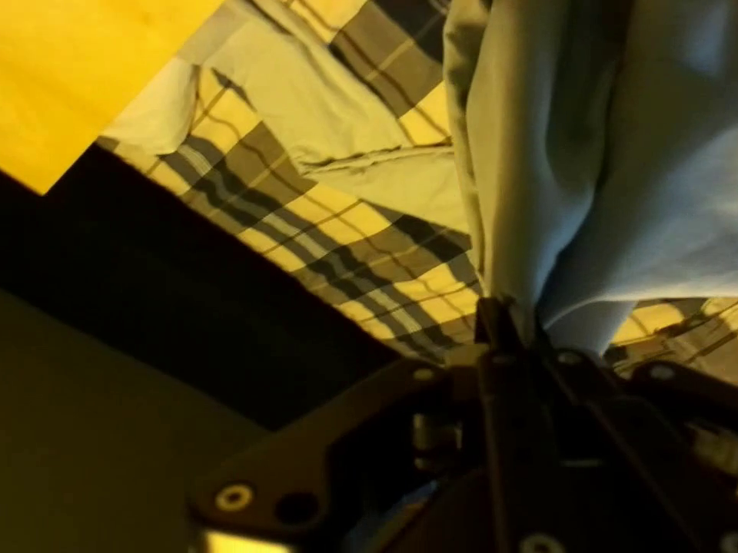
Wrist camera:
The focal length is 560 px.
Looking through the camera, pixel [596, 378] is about 11.9 centimetres away.
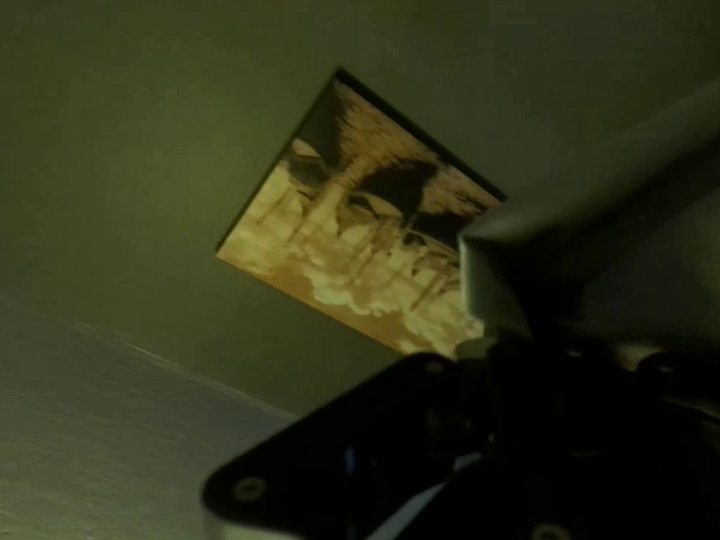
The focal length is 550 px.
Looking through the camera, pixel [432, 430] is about 12.1 centimetres away.
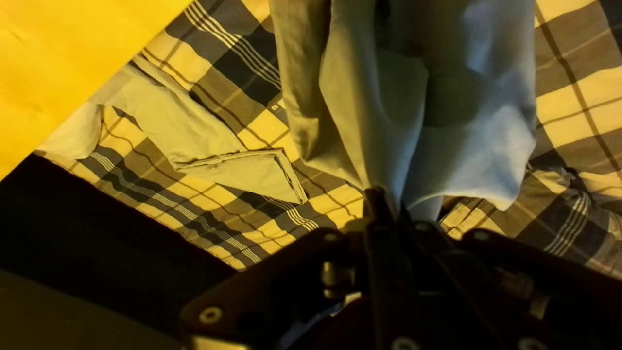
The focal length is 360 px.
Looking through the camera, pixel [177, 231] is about 141.8 centimetres away.
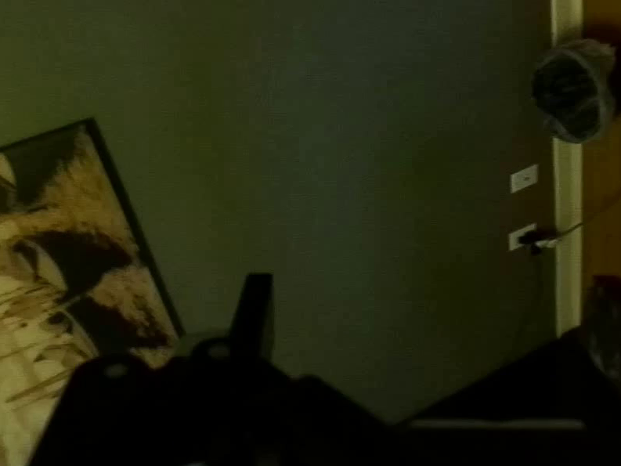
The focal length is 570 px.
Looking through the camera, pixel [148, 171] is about 138.0 centimetres away.
